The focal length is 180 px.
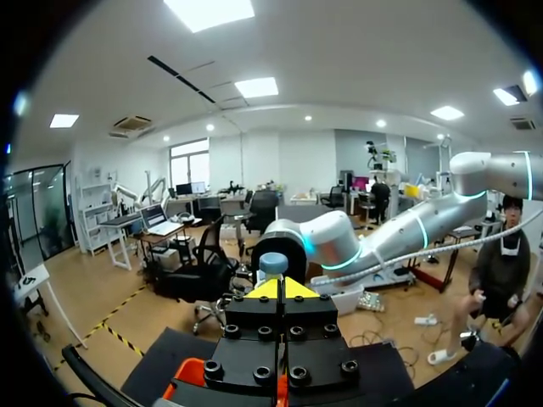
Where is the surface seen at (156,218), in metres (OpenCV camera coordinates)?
(-1.341, 0.066, 1.612)

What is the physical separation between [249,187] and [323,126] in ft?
8.651

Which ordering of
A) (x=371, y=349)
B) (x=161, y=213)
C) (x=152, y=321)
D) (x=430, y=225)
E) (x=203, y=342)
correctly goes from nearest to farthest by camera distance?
(x=430, y=225)
(x=371, y=349)
(x=203, y=342)
(x=152, y=321)
(x=161, y=213)

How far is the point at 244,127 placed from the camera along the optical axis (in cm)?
424.1

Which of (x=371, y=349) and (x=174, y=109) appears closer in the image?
(x=371, y=349)

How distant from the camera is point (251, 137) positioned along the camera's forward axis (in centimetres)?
462.3

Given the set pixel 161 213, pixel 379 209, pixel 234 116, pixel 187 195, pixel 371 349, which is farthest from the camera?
pixel 187 195

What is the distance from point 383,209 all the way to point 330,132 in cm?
253.1

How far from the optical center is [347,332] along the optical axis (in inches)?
45.50

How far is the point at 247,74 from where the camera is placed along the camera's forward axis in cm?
187.7

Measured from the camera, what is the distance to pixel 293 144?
15.327ft

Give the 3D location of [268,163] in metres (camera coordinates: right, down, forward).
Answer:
(-0.329, -1.318, 4.725)

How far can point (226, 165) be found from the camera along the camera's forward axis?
489.7 centimetres

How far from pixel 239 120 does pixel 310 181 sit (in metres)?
2.440

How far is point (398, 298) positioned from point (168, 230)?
2.448 metres

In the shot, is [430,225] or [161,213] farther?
[161,213]

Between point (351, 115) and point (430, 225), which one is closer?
point (430, 225)

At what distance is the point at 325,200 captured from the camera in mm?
4332

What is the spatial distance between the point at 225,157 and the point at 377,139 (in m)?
4.550

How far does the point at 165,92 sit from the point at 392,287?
3991 millimetres

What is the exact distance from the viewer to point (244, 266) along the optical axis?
227.5 cm

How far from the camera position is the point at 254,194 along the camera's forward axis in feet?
10.074

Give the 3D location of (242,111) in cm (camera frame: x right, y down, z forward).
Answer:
(-74.7, -195.2, 304.5)
